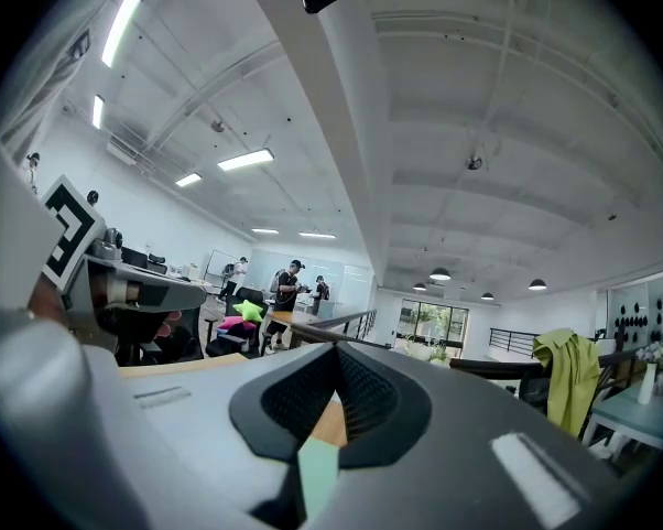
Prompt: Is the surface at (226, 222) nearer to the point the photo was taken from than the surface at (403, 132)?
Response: No.

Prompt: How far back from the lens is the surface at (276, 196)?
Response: 4.56 metres.

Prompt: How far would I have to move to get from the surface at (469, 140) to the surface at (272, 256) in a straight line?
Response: 6.23 metres.

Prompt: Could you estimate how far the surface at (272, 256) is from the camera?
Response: 5.98 metres.

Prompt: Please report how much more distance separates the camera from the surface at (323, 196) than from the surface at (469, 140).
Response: 2.59 metres.

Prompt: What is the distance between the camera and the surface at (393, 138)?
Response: 2.06 metres.

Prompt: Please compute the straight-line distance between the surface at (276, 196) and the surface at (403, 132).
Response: 3.75 metres.

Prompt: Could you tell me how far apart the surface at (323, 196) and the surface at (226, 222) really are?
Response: 3.79 metres.

